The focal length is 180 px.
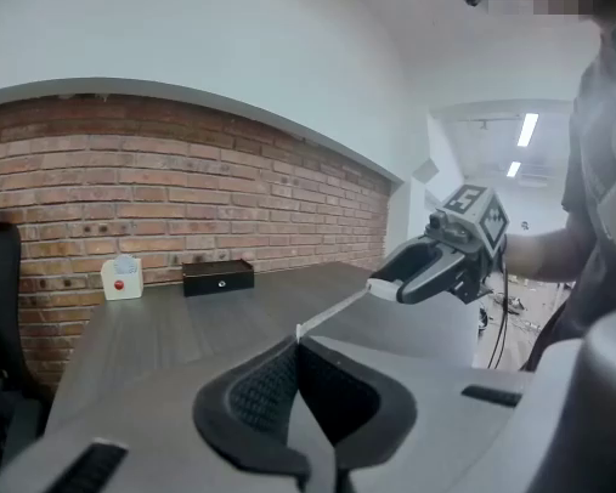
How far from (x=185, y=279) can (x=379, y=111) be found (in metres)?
1.51

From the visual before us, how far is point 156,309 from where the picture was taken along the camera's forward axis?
40.5 centimetres

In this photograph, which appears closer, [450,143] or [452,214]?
[452,214]

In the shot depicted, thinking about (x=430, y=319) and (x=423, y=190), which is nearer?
(x=430, y=319)

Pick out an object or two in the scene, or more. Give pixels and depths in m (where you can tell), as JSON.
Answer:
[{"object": "black box", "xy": [216, 277], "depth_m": 0.566}, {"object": "tape", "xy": [335, 310]}, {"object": "red button", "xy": [120, 283]}]

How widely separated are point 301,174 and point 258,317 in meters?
0.75

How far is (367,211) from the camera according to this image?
1.41 meters

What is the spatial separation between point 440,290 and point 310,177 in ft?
2.95

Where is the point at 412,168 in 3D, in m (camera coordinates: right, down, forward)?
(0.954, -0.712, 1.485)

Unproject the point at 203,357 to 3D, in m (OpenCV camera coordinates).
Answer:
(-0.197, 0.212, 0.285)

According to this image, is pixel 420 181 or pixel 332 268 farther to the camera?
pixel 420 181

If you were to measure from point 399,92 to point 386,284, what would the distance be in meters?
1.83

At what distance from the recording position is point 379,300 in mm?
635

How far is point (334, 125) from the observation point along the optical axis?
0.85 metres

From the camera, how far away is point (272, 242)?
0.88 metres

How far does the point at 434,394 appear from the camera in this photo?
23.3 centimetres

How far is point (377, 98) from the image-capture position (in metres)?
1.05

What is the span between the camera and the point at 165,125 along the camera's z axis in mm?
487
